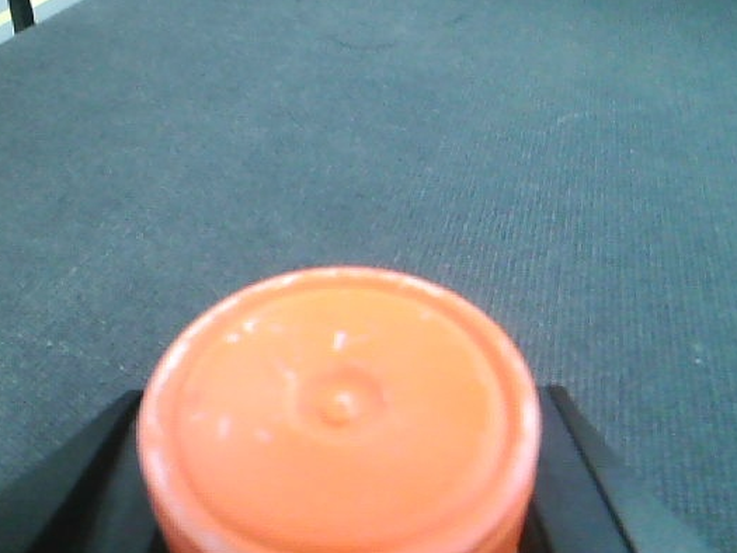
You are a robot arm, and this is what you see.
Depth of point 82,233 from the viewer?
0.21 m
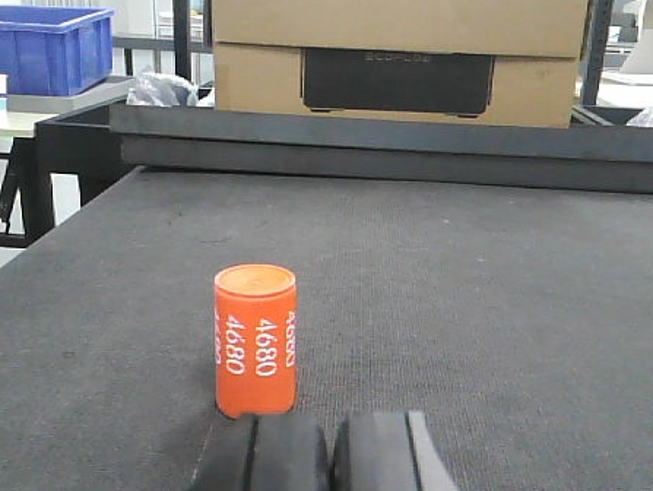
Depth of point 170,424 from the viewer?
0.40 m
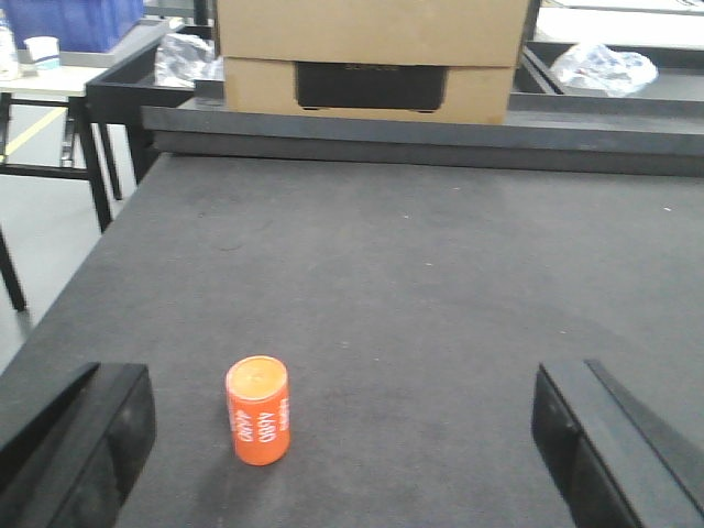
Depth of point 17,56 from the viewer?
1.37 m
